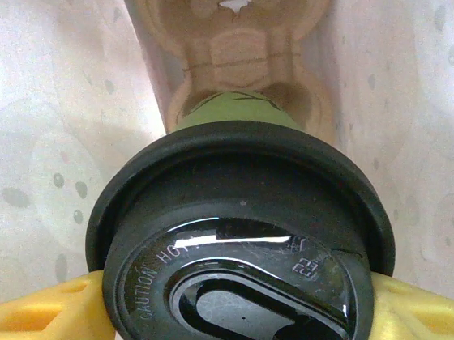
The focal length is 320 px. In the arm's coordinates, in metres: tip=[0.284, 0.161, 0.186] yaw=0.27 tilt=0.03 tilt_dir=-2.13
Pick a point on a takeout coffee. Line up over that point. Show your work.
Takeout coffee: at (241, 261)
Where the gripper would land: (236, 290)
Offset right in the image ≈ 0.002 m
Offset up in the image ≈ 0.024 m
Image right, in the arm's axes = (cos(yaw), sin(yaw)) = (cos(0.27), sin(0.27)) = (0.964, 0.267)
Image up, in the arm's axes = (-sin(yaw), cos(yaw)) = (-0.267, 0.964)
Move = offset right × image right + offset up × image up = 0.002 × (0.964, 0.267) + 0.024 × (-0.267, 0.964) = (-0.004, 0.024) m
New position = tip + move = (0.284, 0.161) + (-0.004, 0.024) = (0.280, 0.185) m
Length of the move = √((-0.004)² + 0.024²) = 0.024 m
Lined up before the move (within 0.02 m)? 0.024 ≥ 0.02, so no
